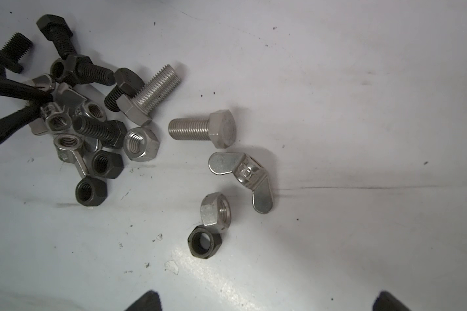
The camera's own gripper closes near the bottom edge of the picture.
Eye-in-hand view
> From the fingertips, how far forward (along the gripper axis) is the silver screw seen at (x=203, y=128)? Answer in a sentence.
Looking down the gripper's axis, the fingertips are behind the silver screw seen at (x=203, y=128) by 9.3 centimeters.
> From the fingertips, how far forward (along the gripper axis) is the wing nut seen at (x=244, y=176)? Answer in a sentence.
Looking down the gripper's axis, the fingertips are behind the wing nut seen at (x=244, y=176) by 7.3 centimeters.
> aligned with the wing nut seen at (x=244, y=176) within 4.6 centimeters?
yep
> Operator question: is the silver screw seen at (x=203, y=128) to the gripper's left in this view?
yep
